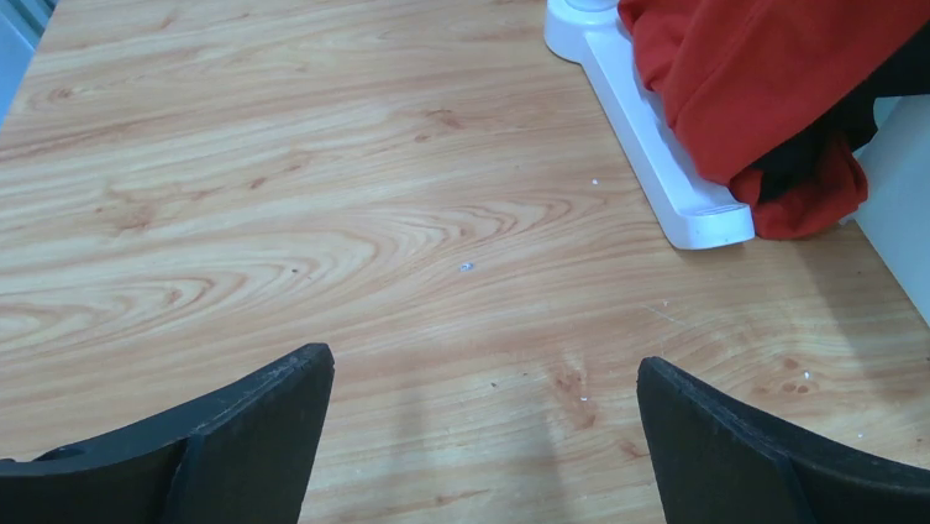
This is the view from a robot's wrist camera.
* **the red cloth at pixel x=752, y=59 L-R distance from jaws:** right 3.6 inches
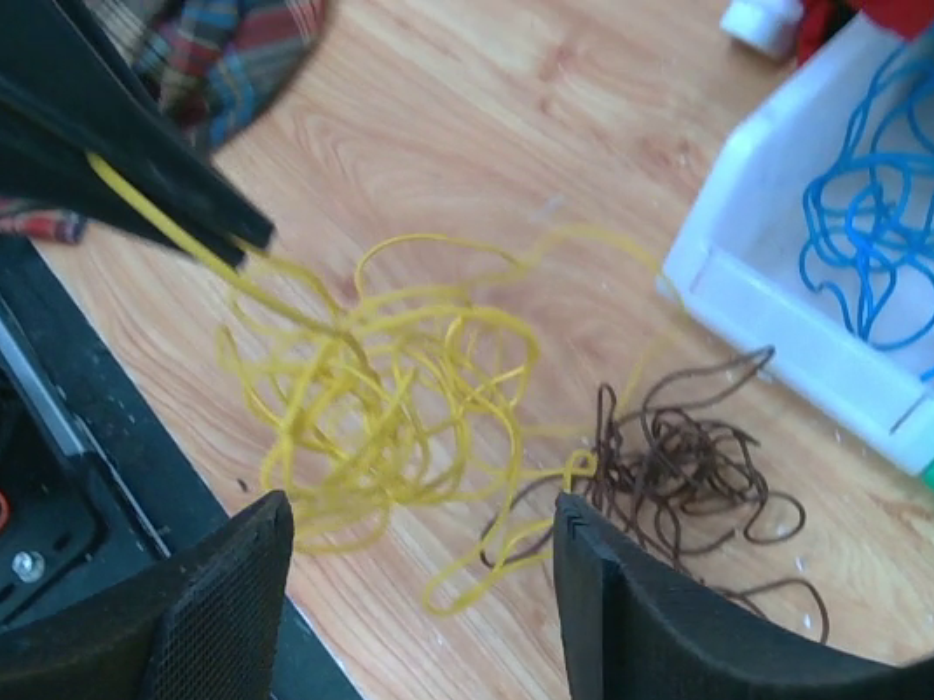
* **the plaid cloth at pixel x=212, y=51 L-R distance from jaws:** left 5.1 inches
